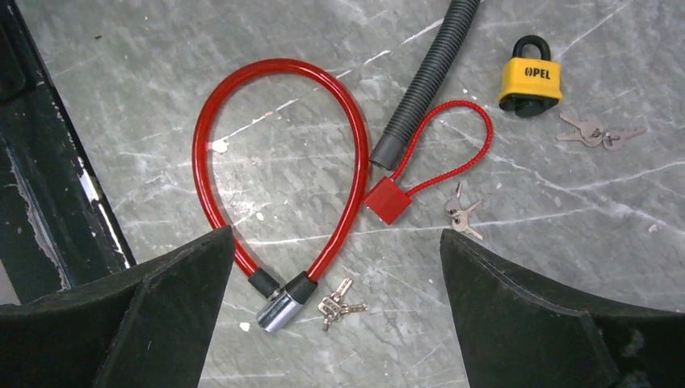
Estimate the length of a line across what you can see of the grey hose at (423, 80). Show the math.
True size ≈ 2.4 cm
Edge pixels: (414, 76), (438, 88)
Apparent size = sqrt((438 - 414)^2 + (88 - 76)^2) = 27 px
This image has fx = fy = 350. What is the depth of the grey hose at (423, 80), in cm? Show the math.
Depth = focal length * true size / apparent size = 350 * 2.4 / 27 = 31.1 cm
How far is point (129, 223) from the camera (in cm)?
34.9
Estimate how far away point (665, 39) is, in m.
0.316
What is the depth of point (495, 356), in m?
0.093
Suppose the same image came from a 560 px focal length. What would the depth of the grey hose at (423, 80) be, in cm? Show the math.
Depth = focal length * true size / apparent size = 560 * 2.4 / 27 = 49.8 cm
